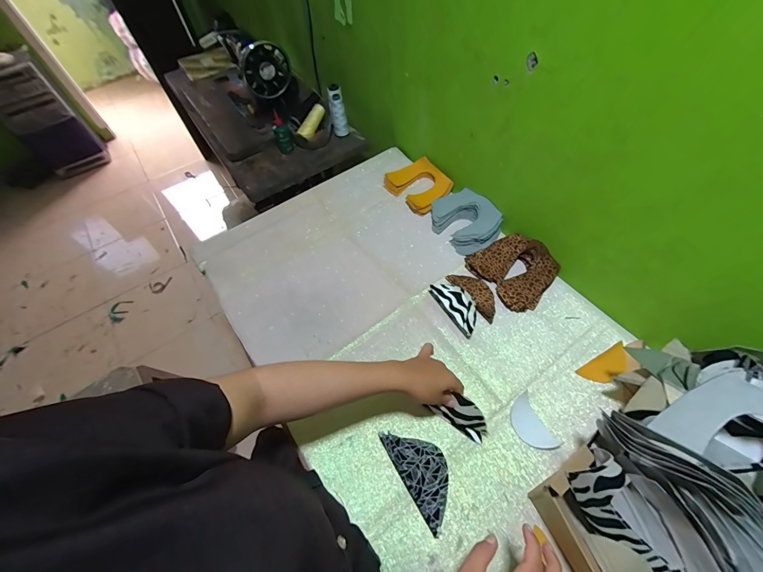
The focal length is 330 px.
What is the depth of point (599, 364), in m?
0.57
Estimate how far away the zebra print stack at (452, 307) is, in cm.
64.8
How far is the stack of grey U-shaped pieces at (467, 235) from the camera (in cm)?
75.5
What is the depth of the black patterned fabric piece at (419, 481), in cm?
50.8
